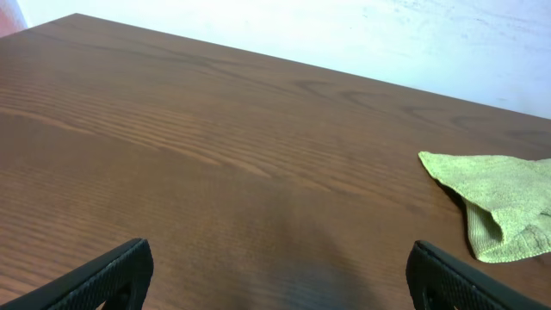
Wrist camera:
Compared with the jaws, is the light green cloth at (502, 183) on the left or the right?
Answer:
right
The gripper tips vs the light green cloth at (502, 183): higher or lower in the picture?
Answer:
lower
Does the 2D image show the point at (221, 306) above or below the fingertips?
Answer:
below
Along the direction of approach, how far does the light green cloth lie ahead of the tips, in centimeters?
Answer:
26.0 centimetres
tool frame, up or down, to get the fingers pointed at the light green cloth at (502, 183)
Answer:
down
